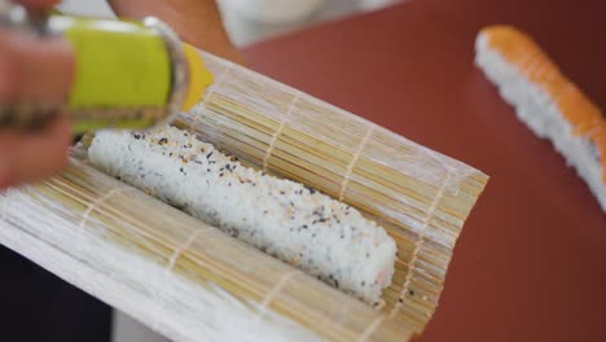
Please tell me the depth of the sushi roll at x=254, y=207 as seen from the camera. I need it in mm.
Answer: Close to 559 millimetres.
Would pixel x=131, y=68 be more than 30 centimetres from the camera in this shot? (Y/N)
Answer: Y
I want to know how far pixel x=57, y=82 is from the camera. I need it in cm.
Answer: Somewhere near 42 centimetres.
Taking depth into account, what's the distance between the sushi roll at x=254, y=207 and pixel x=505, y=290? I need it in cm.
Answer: My estimate is 25 centimetres.
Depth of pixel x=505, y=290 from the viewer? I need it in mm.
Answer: 723 millimetres from the camera.
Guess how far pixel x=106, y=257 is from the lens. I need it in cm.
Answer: 54 centimetres.
